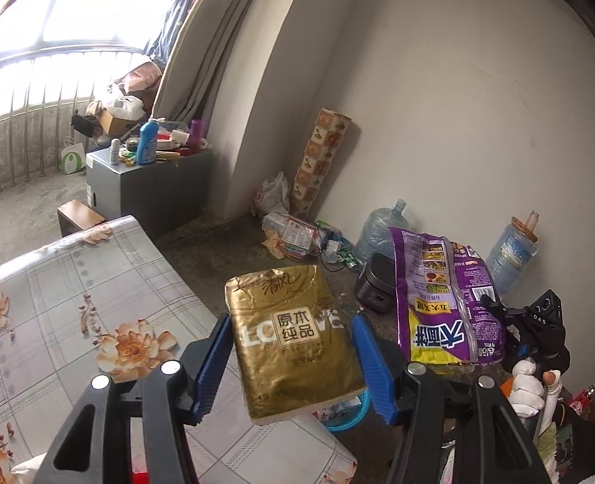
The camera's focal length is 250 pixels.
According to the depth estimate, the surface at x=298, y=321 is 0.105 m from the camera.
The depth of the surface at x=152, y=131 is 0.791 m.
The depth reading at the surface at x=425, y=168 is 1.348 m.
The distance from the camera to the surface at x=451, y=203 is 1.333 m.
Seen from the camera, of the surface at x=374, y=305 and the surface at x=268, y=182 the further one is the surface at x=268, y=182.
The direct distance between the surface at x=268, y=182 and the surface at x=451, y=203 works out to 1.138 m.
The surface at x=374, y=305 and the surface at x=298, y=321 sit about 1.184 m from each other.
